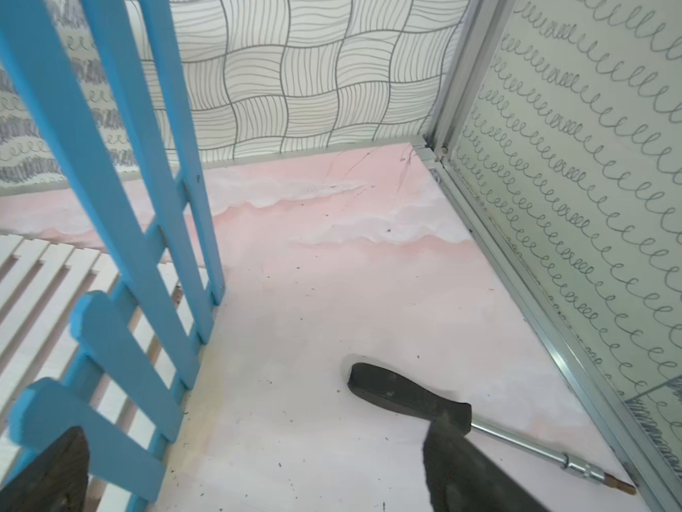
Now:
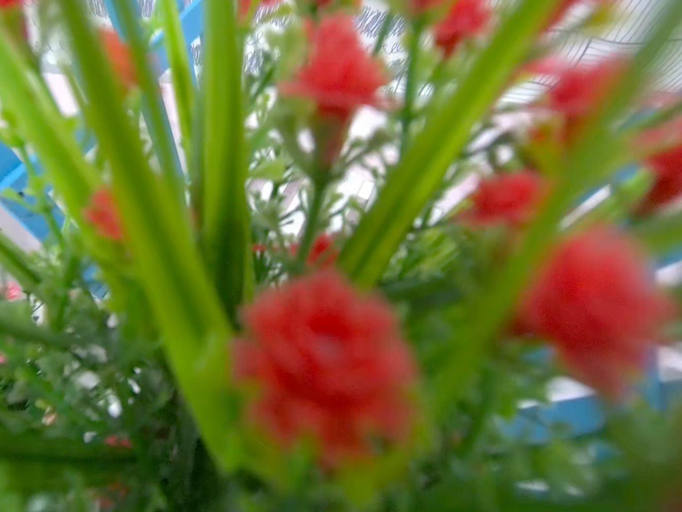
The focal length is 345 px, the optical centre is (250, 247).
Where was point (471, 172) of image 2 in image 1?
out of view
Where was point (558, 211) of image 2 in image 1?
out of view
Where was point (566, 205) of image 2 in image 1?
out of view
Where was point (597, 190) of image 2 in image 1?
out of view
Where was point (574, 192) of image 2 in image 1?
out of view
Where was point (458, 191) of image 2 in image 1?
out of view
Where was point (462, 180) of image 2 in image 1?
out of view
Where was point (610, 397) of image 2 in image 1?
out of view
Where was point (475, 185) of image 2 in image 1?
out of view
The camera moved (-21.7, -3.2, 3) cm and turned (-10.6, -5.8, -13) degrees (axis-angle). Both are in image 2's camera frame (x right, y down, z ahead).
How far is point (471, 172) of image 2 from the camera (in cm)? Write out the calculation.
Match in image 1: out of view, so can't triangulate
Depth: about 5.2 cm
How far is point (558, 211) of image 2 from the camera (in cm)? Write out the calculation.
Match in image 1: out of view, so can't triangulate
Depth: about 3.8 cm
